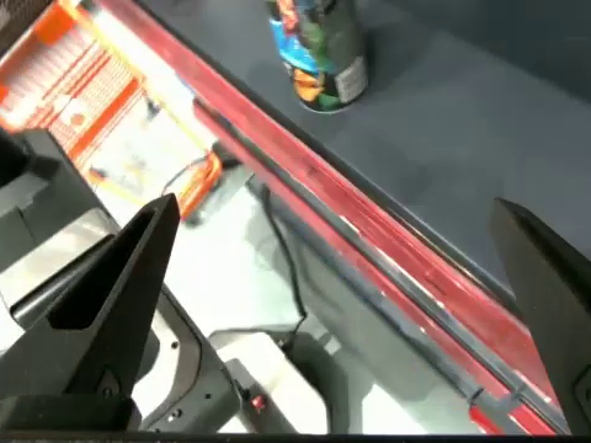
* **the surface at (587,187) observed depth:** 25.2 centimetres
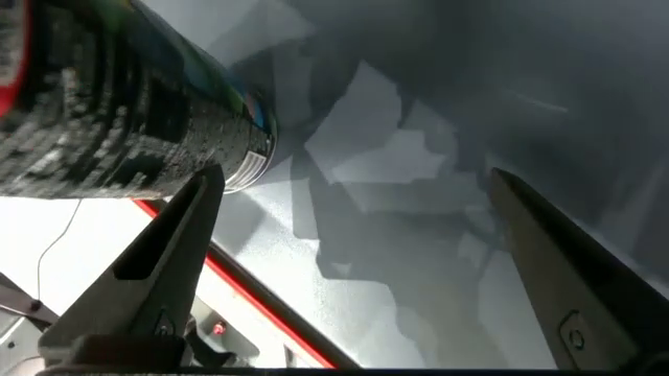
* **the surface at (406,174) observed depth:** 20.6 centimetres
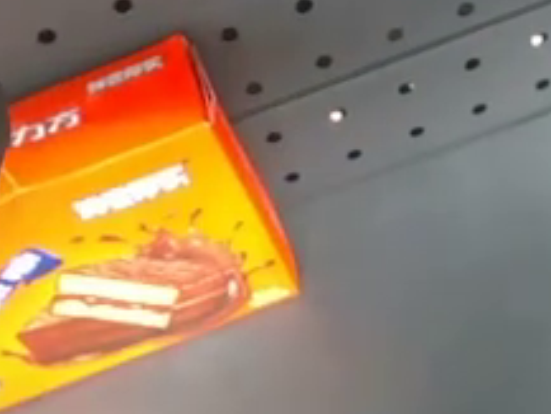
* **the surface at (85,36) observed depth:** 24.9 centimetres
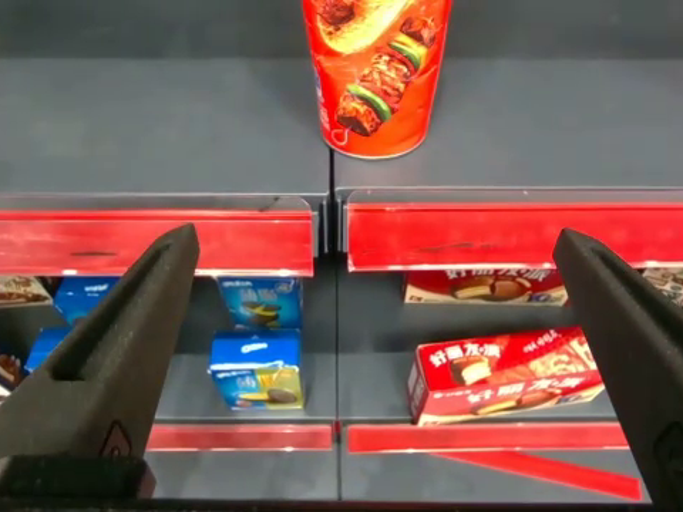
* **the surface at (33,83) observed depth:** 32.3 centimetres
